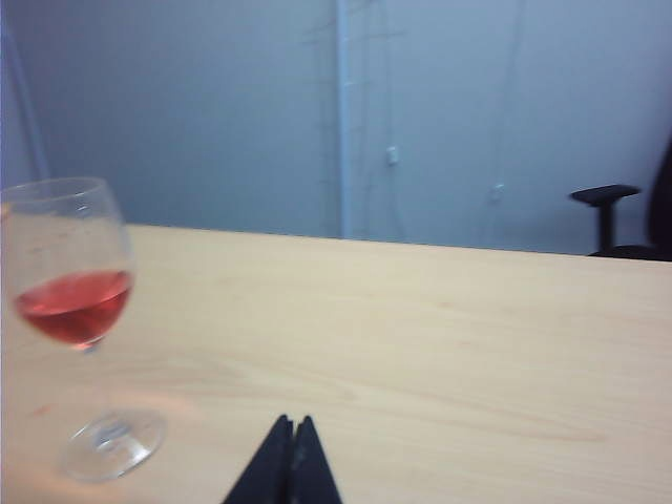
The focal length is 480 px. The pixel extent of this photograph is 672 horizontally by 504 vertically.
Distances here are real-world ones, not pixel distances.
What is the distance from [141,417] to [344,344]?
0.196 m

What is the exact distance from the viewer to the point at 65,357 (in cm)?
49.1

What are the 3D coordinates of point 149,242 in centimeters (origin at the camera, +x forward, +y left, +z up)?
(81.1, 32.6, 1.4)

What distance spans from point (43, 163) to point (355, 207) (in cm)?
164.4

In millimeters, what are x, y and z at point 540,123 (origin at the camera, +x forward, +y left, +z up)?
(1662, -687, 441)

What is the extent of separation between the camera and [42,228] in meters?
0.283

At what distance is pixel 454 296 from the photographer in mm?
576

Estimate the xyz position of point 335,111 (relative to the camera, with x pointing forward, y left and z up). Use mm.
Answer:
(1883, 26, 547)

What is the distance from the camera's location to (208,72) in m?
1.968

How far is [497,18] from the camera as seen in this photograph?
158.8 cm

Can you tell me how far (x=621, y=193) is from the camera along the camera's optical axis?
4.785ft

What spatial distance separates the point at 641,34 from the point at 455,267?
1.321m

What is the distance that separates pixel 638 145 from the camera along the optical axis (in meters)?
1.582

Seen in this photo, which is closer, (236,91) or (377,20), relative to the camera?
(377,20)

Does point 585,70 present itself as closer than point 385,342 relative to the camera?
No

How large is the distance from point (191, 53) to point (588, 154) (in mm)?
1563

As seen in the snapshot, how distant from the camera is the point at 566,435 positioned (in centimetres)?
35.7

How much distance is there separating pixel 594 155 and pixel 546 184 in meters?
0.175

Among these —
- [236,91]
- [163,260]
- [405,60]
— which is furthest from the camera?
[236,91]

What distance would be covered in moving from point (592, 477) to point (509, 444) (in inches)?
2.18

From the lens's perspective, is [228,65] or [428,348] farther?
[228,65]

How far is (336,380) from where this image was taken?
1.421 ft

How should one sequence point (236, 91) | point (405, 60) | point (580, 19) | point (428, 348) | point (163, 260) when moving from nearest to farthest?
1. point (428, 348)
2. point (163, 260)
3. point (580, 19)
4. point (405, 60)
5. point (236, 91)
